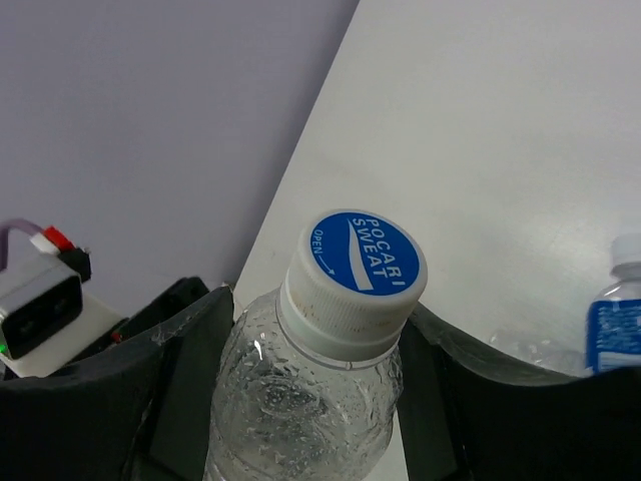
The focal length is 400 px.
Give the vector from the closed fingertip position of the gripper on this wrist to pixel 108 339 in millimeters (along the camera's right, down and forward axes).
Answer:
(-116, 35, 73)

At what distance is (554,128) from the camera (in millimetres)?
322

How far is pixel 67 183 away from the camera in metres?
0.54

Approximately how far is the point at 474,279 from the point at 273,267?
329 mm

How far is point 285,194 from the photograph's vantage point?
2.042 feet

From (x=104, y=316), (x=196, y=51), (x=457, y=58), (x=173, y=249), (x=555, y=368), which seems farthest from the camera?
(x=173, y=249)

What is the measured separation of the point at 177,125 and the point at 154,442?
56.7 cm

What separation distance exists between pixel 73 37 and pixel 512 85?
1.633ft

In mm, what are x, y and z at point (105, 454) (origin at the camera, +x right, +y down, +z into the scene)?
(-35, 34, 62)

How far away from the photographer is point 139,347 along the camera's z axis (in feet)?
0.29

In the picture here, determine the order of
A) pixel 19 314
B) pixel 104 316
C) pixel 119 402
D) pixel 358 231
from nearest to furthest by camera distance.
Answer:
pixel 119 402 → pixel 358 231 → pixel 19 314 → pixel 104 316

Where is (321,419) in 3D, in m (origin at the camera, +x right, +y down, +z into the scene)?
(0.000, 0.044, 0.099)

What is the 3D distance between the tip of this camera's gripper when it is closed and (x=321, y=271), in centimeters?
6.7

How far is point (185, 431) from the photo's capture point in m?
0.09

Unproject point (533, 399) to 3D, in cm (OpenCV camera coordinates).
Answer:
(2.4, 1.8, 4.4)

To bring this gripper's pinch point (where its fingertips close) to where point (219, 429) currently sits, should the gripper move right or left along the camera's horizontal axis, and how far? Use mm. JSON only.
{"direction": "left", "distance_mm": 23}

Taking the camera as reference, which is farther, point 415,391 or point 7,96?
point 7,96

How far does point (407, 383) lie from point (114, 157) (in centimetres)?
56.8

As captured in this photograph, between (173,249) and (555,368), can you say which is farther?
(173,249)

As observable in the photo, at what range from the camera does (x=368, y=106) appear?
1.684ft

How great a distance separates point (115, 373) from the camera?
7.1 cm

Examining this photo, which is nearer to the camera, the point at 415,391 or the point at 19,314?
the point at 415,391

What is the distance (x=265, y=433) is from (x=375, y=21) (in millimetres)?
574

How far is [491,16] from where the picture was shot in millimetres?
396

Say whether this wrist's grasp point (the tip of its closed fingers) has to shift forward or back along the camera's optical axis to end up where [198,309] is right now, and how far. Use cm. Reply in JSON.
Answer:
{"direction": "back", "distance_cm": 3.3}

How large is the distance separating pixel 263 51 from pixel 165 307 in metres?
0.47

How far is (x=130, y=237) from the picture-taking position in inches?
24.13
